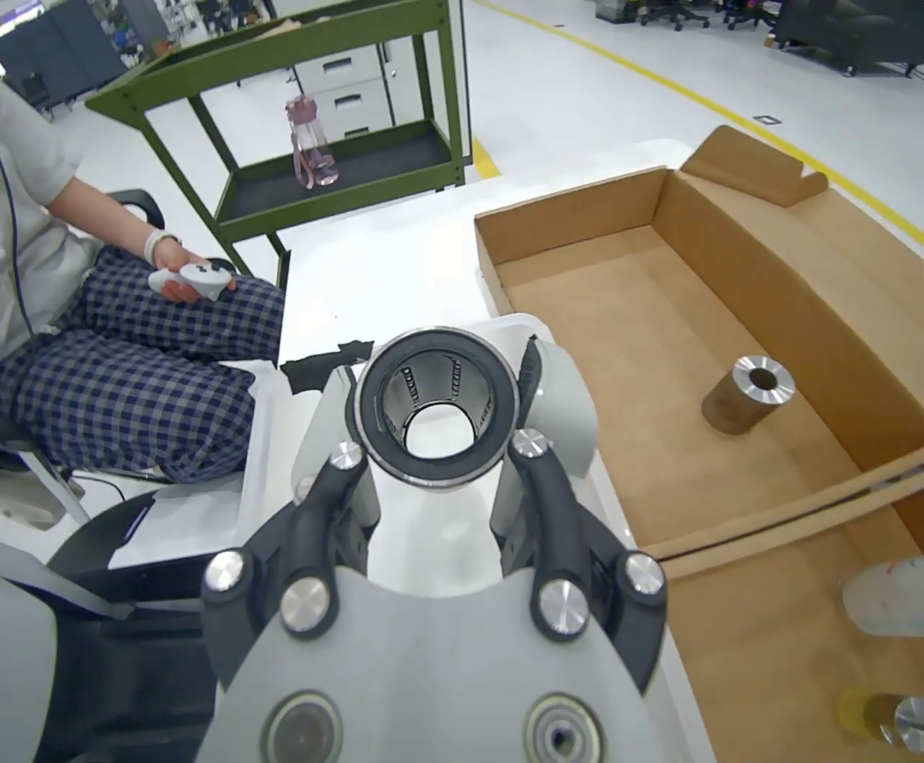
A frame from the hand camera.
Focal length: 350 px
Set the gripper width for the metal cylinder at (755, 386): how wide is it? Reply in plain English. About 1.4 inches.
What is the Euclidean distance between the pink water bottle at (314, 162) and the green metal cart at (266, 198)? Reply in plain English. About 6.7 inches, straight-line.
